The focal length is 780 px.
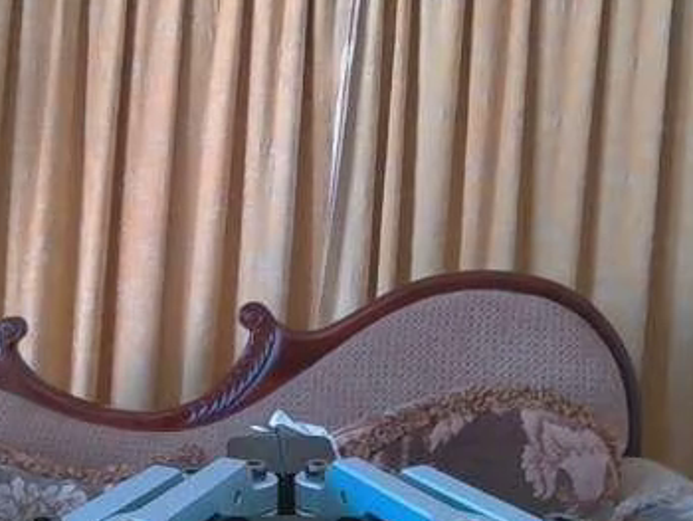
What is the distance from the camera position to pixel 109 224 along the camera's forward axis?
7.176ft

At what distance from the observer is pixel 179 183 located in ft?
7.190

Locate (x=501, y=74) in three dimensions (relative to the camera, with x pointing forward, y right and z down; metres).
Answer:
(2.242, 0.425, -0.518)

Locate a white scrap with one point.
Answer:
(296, 424)

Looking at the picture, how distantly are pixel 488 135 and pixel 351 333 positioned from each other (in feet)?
2.784

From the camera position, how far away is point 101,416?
1.643 meters

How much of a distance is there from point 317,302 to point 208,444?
69.2cm

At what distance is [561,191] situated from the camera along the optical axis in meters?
2.245

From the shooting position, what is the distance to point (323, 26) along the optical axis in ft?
7.213

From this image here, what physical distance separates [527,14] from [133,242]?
1.278 meters

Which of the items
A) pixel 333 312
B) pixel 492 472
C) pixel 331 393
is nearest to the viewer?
pixel 492 472

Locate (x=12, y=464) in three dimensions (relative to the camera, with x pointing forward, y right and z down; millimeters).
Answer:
(1433, -650, 400)

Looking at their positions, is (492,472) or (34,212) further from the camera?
(34,212)

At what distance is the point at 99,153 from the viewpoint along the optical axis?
7.169 feet

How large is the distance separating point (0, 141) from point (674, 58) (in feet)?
6.285

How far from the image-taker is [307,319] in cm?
219.5

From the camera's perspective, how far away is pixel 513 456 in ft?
4.518
